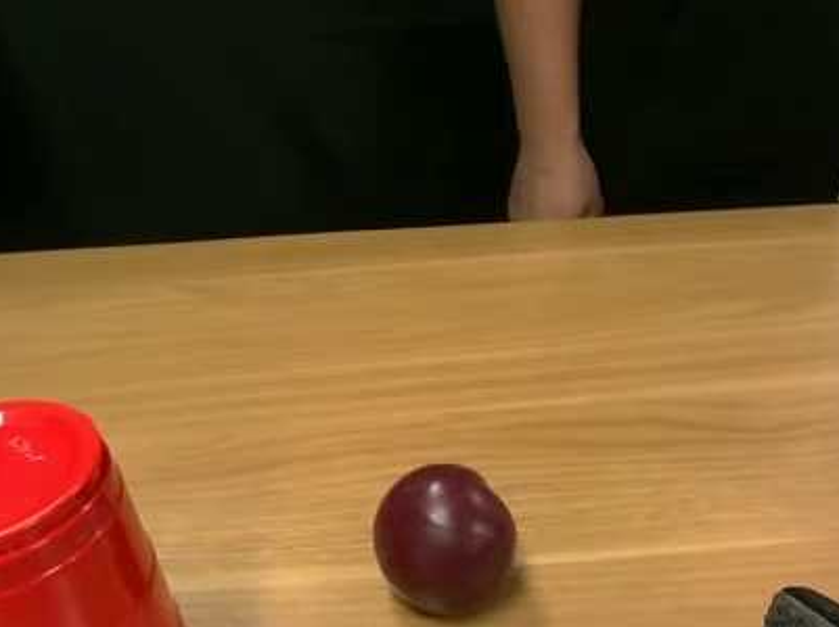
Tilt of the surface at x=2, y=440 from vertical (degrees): 84
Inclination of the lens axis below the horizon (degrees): 28
